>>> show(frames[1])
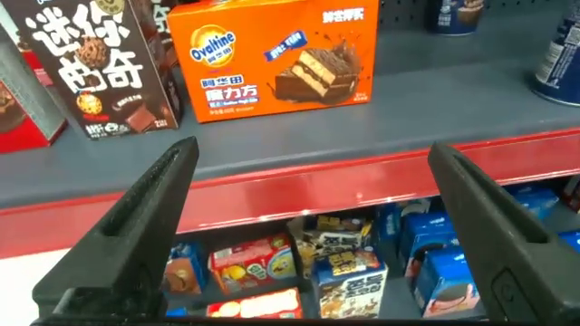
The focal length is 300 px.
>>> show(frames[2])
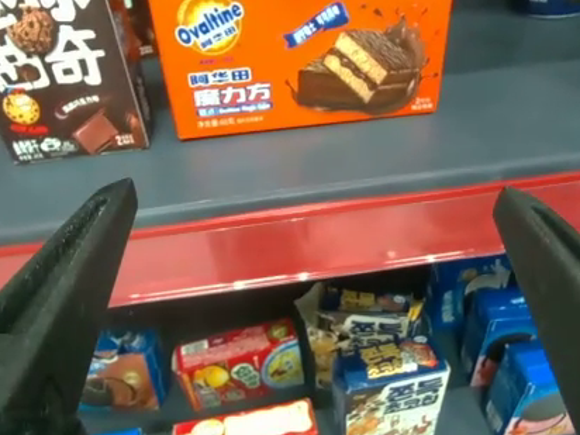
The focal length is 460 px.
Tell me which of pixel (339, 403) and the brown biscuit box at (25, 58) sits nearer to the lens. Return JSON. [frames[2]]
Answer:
{"result": "brown biscuit box at (25, 58)"}
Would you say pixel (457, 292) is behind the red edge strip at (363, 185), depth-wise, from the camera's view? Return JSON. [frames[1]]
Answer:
{"result": true}
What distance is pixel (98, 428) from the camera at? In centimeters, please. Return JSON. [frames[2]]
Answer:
{"result_cm": 57.8}
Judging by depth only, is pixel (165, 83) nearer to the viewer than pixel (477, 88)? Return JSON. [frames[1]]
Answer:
{"result": true}
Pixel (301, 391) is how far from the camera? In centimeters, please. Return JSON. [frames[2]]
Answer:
{"result_cm": 60.5}
